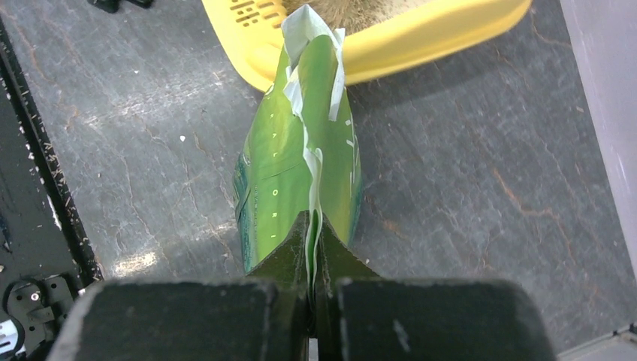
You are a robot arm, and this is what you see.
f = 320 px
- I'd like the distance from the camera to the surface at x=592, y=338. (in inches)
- The surface at x=592, y=338 lies at roughly 18.8 in from the camera.
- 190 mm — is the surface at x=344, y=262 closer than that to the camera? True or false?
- True.
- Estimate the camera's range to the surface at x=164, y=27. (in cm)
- The surface at x=164, y=27 has a depth from the camera of 40.1 cm.
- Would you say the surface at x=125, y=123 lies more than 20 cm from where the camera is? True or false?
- True.
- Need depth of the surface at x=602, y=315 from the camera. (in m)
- The range from the camera to the surface at x=602, y=315 is 0.477 m.
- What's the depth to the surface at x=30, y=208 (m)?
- Measured from the camera, the surface at x=30, y=208 is 0.391 m away.
